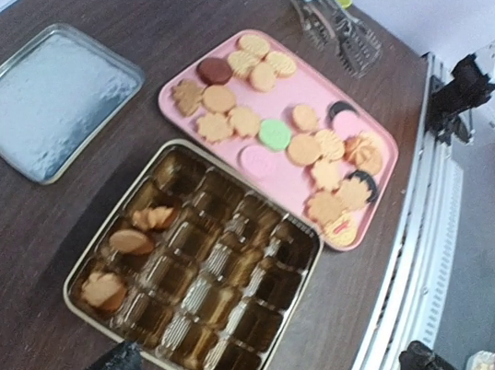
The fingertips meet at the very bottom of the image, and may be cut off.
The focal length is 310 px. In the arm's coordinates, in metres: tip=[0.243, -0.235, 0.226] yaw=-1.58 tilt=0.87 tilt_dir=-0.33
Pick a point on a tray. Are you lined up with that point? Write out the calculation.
Tray: pixel (210, 301)
Where the gripper would land if lowered straight down: (194, 335)
Error right in the image ≈ 0.013 m
Error up in the image ≈ 0.034 m
Image right, in the arm's axes = (cos(yaw), sin(yaw)) = (cos(-1.58), sin(-1.58)) = (-0.009, -1.000)
Image up, in the arm's axes = (-sin(yaw), cos(yaw)) = (1.000, -0.009)
Move = error right × image right + error up × image up = 0.013 × (-0.009, -1.000) + 0.034 × (1.000, -0.009) = (0.034, -0.013) m
Target = tip + move = (0.243, -0.235) + (0.034, -0.013) = (0.277, -0.248) m
Length of the move = √(0.034² + (-0.013)²) = 0.036 m
Lined up (within 0.02 m)? 0.036 ≥ 0.02, so no
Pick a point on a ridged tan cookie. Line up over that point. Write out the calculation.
Ridged tan cookie: pixel (241, 60)
Where the gripper would land if lowered straight down: (194, 335)
Error right in the image ≈ 0.025 m
Error up in the image ≈ 0.347 m
Image right, in the arm's axes = (cos(yaw), sin(yaw)) = (cos(-1.58), sin(-1.58)) = (-0.009, -1.000)
Image up, in the arm's axes = (-sin(yaw), cos(yaw)) = (1.000, -0.009)
Move = error right × image right + error up × image up = 0.025 × (-0.009, -1.000) + 0.347 × (1.000, -0.009) = (0.347, -0.028) m
Target = tip + move = (0.243, -0.235) + (0.347, -0.028) = (0.590, -0.263) m
Length of the move = √(0.347² + (-0.028)²) = 0.348 m
Lined up before the move (within 0.02 m)? 0.348 ≥ 0.02, so no
